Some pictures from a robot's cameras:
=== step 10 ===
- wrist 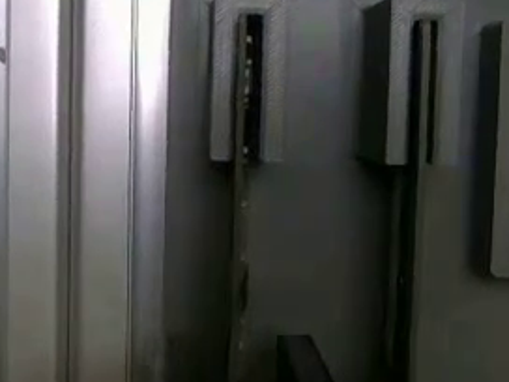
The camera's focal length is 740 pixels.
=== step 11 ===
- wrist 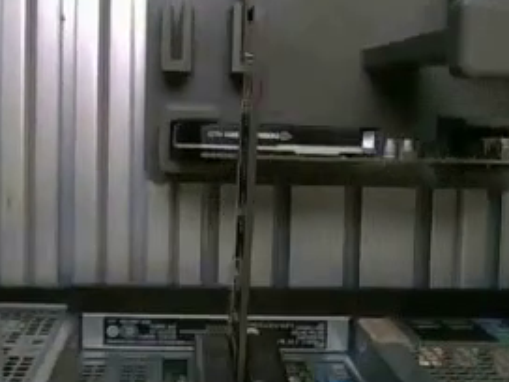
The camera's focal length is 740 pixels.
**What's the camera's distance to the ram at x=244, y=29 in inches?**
Close to 15.1 inches.

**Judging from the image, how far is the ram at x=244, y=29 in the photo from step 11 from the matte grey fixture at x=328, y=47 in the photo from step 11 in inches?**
Estimated: 1.9 inches.

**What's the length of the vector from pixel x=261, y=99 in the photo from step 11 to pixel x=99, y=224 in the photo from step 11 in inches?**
My estimate is 4.4 inches.

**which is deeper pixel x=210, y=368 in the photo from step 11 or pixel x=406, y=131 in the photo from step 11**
It's pixel x=406, y=131 in the photo from step 11.

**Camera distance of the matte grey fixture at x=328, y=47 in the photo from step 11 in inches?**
The camera is 15.7 inches from the matte grey fixture at x=328, y=47 in the photo from step 11.

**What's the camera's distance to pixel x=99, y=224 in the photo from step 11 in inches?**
Roughly 15.8 inches.

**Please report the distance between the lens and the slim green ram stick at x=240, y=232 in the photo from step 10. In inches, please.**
I'd say 6.6 inches.

